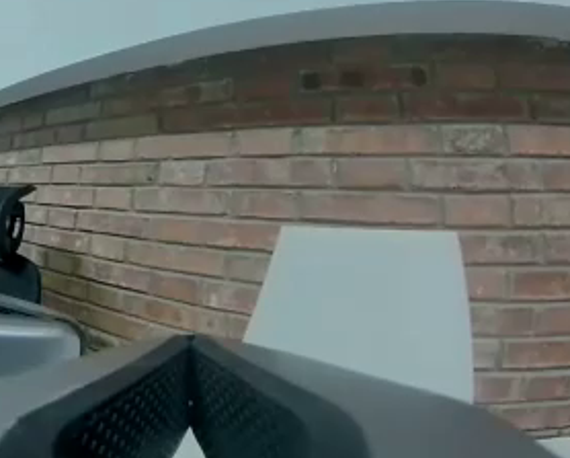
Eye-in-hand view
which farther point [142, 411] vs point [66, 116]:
Point [66, 116]
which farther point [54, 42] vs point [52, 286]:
Point [52, 286]
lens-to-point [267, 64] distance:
55.5 cm
